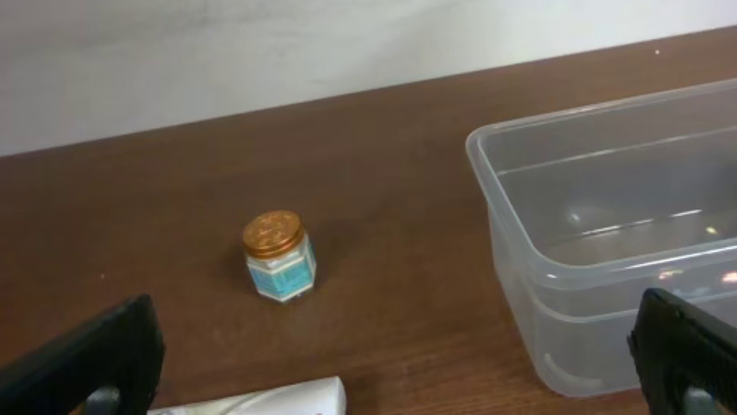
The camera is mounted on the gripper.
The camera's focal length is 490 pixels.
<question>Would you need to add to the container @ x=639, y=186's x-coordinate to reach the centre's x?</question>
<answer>no</answer>
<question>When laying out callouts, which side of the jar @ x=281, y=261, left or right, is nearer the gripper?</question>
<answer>right</answer>
